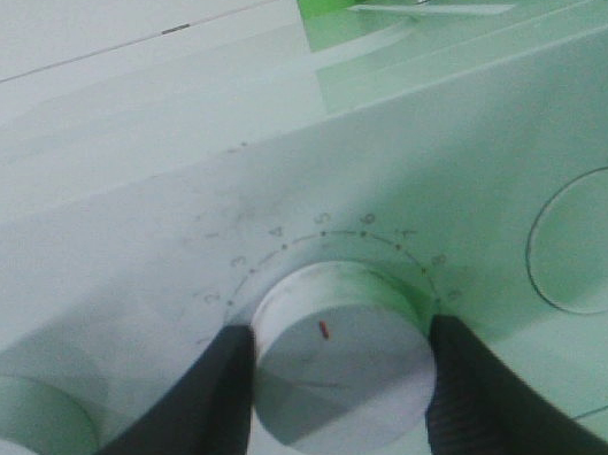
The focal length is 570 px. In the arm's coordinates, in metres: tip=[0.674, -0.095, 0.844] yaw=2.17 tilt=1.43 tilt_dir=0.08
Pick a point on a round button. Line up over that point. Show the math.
Round button: pixel (600, 243)
Going straight down, the gripper lands at: (529, 308)
Gap right in the image ≈ -0.009 m (as if seen from straight overhead; perspective puts the point's pixel right of the landing spot)
Gap up in the image ≈ 0.000 m
Image right, in the arm's axes = (cos(yaw), sin(yaw)) = (cos(2.17), sin(2.17)) = (-0.564, 0.826)
Image up, in the arm's axes = (-sin(yaw), cos(yaw)) = (-0.826, -0.564)
Move = gap right × image right + gap up × image up = -0.009 × (-0.564, 0.826) + 0.000 × (-0.826, -0.564) = (0.005, -0.007) m
New position = tip + move = (0.674, -0.095) + (0.005, -0.007) = (0.679, -0.102) m
Distance to move = √(0.005² + (-0.007)²) = 0.009 m
Already lined up (within 0.02 m)? 0.009 < 0.02, so yes
